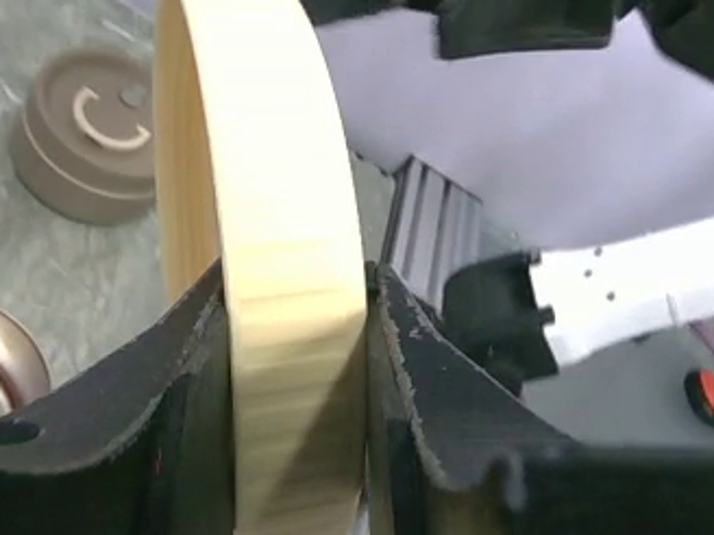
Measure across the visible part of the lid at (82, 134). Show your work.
True span ≈ 12.0 cm
Edge pixels: (82, 51), (82, 220)
Span in the image = 220 - 51 = 169 px
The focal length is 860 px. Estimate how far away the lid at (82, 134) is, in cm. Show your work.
Distance = focal length * true span / span in the image = 860 * 12.0 / 169 = 61.1 cm
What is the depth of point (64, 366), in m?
0.513
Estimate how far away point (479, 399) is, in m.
0.088
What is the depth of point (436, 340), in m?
0.106
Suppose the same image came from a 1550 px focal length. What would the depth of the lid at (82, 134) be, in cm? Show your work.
Distance = focal length * true span / span in the image = 1550 * 12.0 / 169 = 110.1 cm
